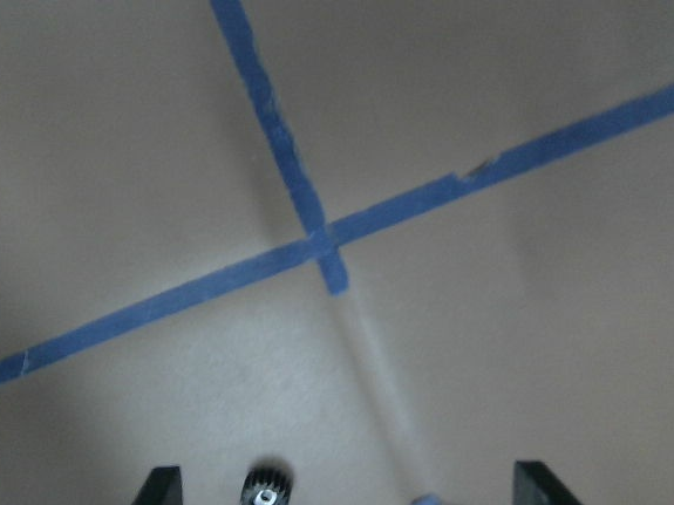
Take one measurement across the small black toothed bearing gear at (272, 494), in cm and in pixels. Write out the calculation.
Physical size ≈ 2.0 cm
Opposite edges: (244, 485), (288, 500)
Apparent size = √((288 - 244)² + (500 - 485)²) = 46 px
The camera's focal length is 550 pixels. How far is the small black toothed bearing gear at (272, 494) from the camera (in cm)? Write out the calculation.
Distance from the camera = focal length · physical size / apparent size = 550 · 2.0 / 46 = 23.9 cm
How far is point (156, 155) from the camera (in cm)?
20.6
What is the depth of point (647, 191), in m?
0.198
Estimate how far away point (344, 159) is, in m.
0.202
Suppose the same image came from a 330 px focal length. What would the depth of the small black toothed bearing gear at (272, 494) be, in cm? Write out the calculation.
Distance from the camera = focal length · physical size / apparent size = 330 · 2.0 / 46 = 14.3 cm
